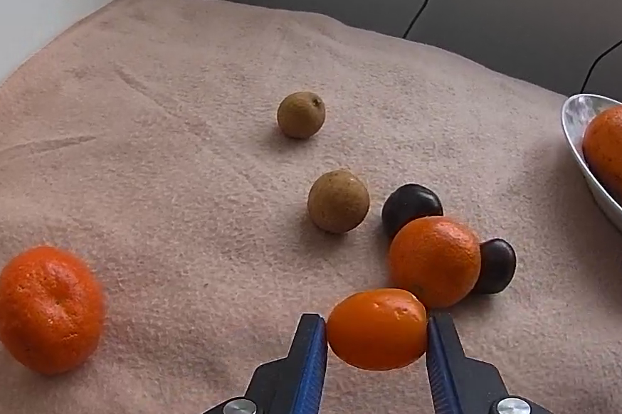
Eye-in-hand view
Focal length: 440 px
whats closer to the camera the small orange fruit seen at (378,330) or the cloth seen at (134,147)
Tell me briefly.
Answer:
It looks like the small orange fruit is nearer.
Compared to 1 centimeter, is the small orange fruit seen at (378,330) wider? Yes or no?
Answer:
Yes
